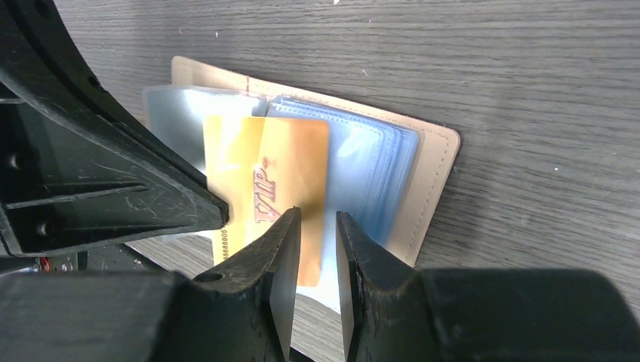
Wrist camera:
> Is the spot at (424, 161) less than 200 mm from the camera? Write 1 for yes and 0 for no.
1
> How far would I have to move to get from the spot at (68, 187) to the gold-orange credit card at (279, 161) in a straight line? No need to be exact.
88 mm
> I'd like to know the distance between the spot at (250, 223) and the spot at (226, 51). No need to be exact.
102 mm
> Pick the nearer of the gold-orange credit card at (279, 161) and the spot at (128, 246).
The gold-orange credit card at (279, 161)
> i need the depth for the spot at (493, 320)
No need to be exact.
31 mm
